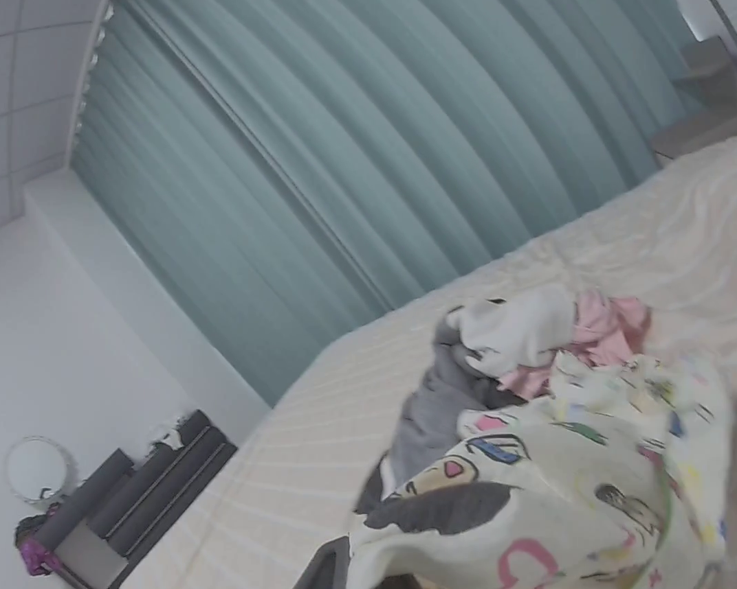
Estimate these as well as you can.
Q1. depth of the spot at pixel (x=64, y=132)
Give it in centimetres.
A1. 216.9 centimetres

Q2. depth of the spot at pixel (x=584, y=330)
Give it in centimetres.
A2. 41.1 centimetres

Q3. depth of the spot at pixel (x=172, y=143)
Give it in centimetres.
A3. 190.9 centimetres

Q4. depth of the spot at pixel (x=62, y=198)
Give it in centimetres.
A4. 235.8 centimetres

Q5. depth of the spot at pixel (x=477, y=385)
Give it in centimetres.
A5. 45.2 centimetres

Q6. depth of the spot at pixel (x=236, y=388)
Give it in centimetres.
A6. 277.5 centimetres

